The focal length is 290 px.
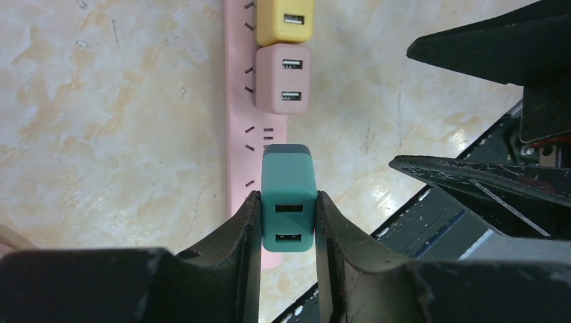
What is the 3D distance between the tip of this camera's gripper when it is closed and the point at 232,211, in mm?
93

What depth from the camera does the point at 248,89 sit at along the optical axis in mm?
207

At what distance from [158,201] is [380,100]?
21.7 cm

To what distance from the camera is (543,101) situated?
165 millimetres

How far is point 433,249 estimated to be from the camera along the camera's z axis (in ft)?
1.14

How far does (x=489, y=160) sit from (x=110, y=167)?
1.300 feet

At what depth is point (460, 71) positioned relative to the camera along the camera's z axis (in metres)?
0.18

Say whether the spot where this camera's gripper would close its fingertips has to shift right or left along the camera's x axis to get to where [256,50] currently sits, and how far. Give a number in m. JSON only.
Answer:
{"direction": "left", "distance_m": 0.024}

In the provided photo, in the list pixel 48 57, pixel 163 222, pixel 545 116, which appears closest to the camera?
pixel 545 116

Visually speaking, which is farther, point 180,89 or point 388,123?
point 388,123

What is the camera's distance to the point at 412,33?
27.1 centimetres

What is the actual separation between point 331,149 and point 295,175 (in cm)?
14.3

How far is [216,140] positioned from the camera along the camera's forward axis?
237mm

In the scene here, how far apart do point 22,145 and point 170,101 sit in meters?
0.10

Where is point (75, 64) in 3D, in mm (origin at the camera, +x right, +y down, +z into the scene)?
(-144, -65, 193)

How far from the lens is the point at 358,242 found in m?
0.08

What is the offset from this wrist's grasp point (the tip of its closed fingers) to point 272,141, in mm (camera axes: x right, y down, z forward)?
(-14, -34, 74)

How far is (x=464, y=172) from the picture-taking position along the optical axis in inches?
5.10

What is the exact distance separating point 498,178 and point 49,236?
288 mm

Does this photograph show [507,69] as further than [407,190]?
No

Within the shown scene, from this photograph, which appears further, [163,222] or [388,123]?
[388,123]

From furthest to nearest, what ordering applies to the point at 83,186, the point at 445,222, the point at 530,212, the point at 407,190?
the point at 445,222, the point at 407,190, the point at 83,186, the point at 530,212

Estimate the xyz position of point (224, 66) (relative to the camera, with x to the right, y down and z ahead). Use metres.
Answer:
(-0.051, -0.074, 0.224)

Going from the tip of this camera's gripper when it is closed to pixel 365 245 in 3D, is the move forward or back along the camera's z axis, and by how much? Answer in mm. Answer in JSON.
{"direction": "back", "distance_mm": 69}

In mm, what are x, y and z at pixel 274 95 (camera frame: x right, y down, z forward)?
(-9, -38, 169)

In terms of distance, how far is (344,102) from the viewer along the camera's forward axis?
26.6 cm

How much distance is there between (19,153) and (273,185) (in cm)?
18.8
